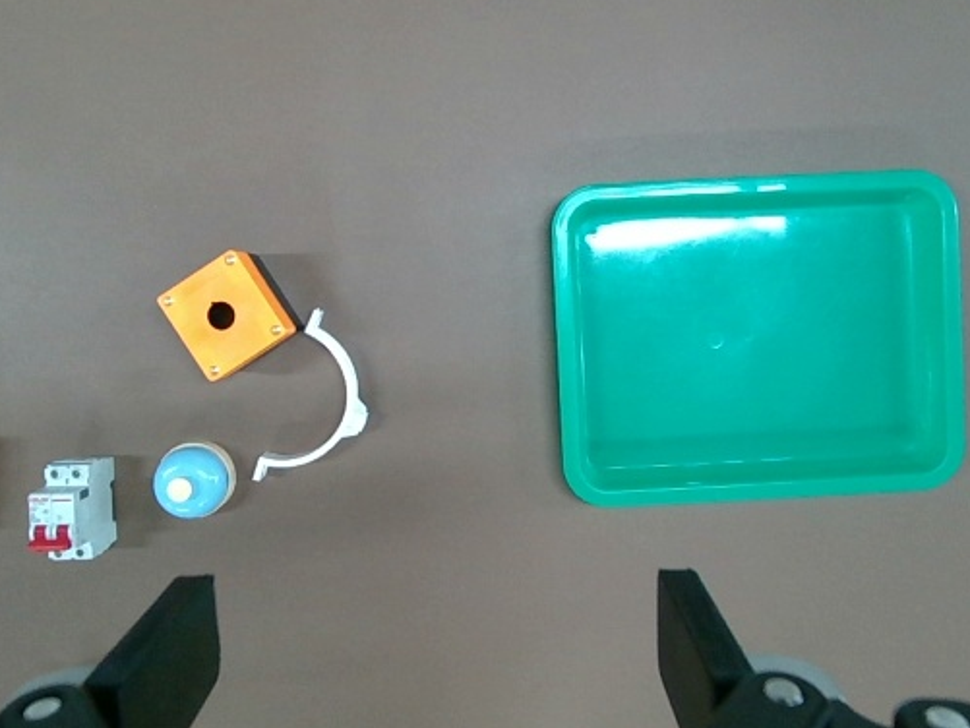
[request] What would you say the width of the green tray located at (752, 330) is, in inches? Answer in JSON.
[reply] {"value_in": 13.1}
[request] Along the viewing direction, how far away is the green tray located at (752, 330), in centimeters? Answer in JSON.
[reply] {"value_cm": 63.8}
